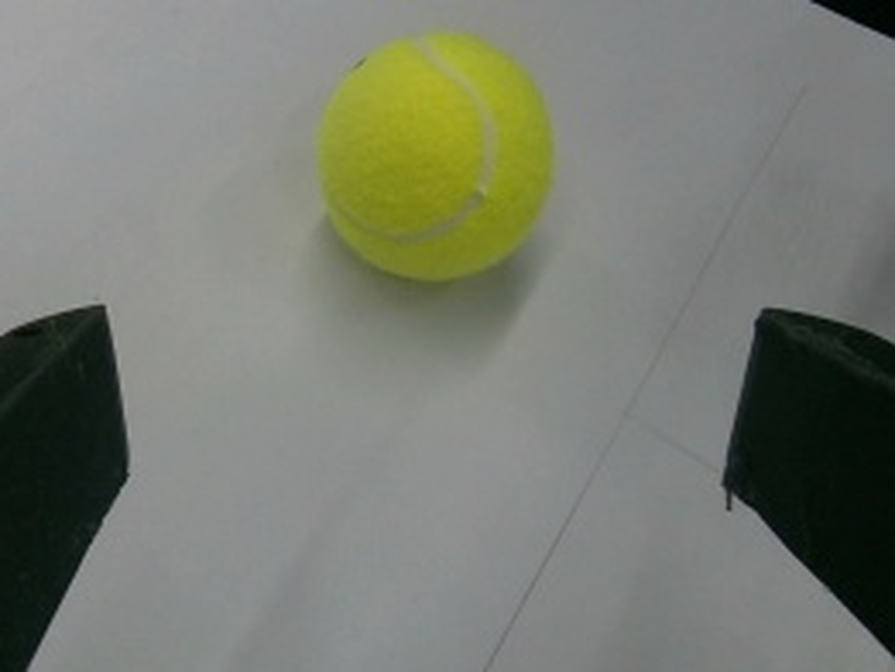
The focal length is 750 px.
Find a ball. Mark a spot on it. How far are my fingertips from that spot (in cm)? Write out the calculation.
Where the fingertips would meet: pixel (413, 379), depth ≈ 10.8 cm
Ball: pixel (437, 156), depth ≈ 18.1 cm
Ahead = object depth − fingertip depth = 18.1 − 10.8 = 7.3 cm
Right of the fingertips ≈ 0.9 cm
Down from the fingertips ≈ -5.8 cm
Distance = √(ahead² + right² + down²) = √(7.3² + 0.9² + (-5.8)²) = 9.4 cm
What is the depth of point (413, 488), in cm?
20.2
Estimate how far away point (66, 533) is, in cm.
8.6
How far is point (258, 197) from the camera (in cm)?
24.0
